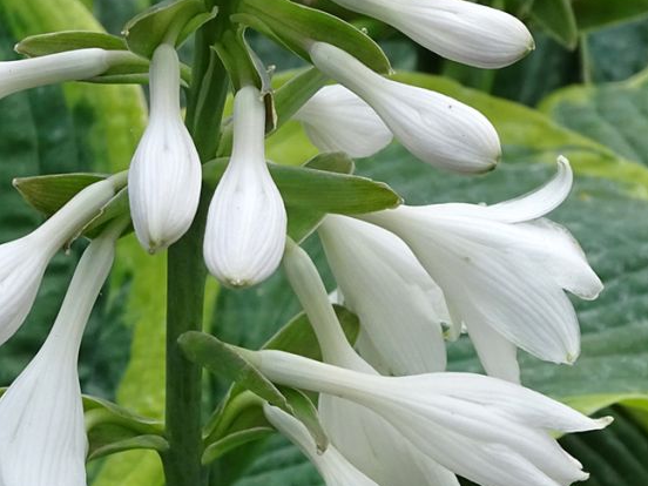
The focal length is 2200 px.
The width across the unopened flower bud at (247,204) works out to 1 cm.
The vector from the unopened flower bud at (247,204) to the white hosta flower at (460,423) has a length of 4 cm.
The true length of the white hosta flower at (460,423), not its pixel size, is 5 cm.
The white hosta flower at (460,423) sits 31 cm from the camera.
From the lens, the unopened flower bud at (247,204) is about 30 cm away.
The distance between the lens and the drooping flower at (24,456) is 30 cm.
